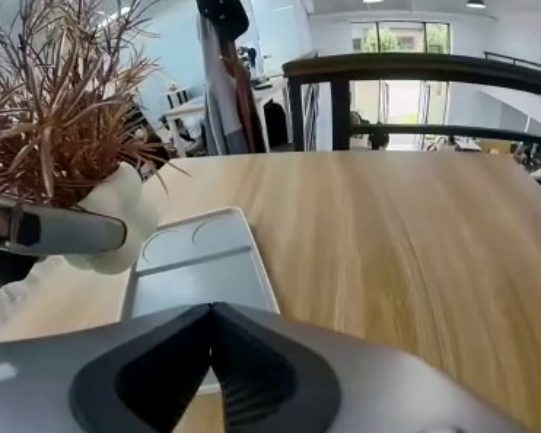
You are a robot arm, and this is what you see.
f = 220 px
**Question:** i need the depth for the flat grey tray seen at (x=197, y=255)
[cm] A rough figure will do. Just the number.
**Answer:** 37

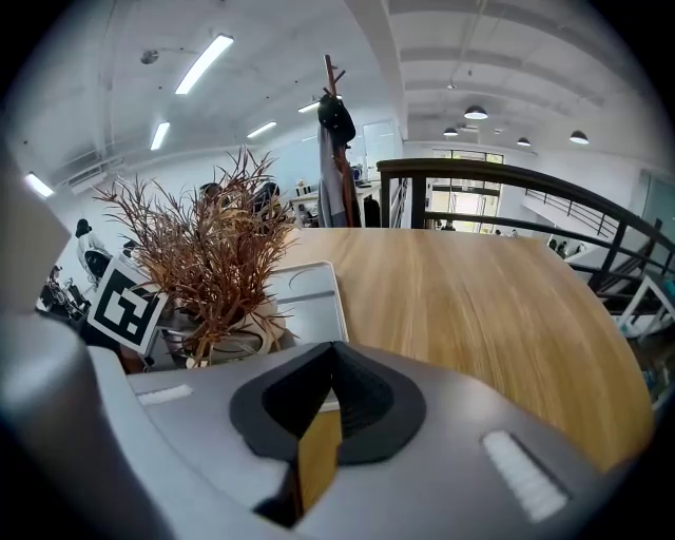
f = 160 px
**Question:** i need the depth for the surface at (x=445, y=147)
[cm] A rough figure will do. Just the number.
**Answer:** 424

